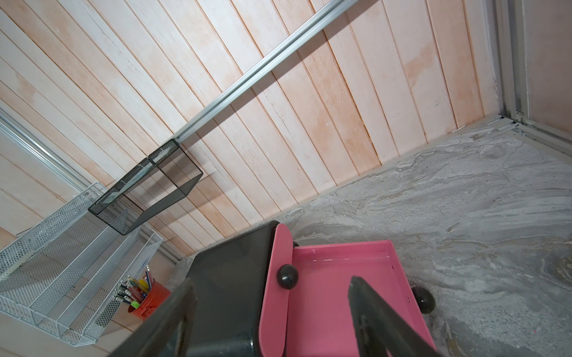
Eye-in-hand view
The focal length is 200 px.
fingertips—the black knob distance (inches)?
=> 7.8 inches
